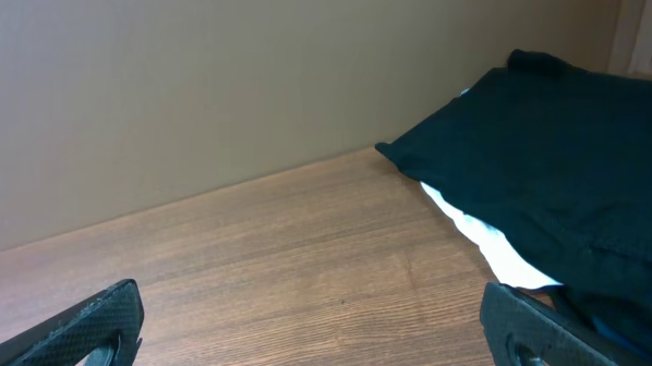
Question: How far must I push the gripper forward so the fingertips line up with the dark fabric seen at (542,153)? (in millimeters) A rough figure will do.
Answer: 286

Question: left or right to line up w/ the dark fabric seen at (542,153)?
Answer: right

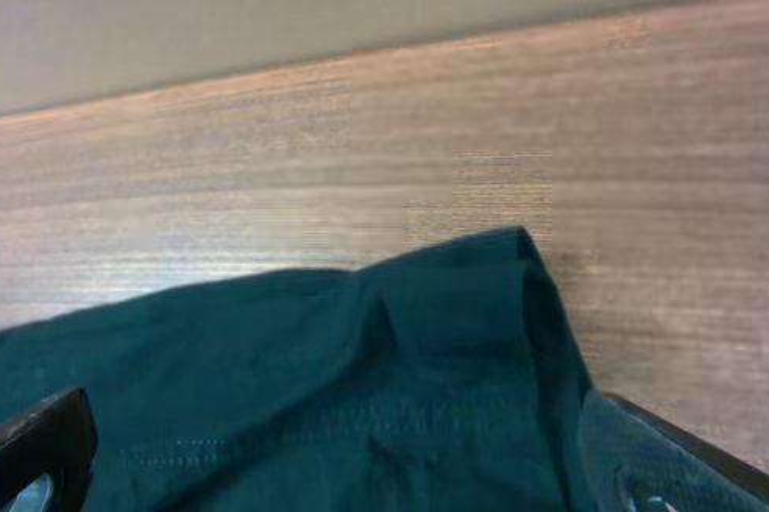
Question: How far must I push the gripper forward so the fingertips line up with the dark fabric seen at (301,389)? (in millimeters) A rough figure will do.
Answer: 91

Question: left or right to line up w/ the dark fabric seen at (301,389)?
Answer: left

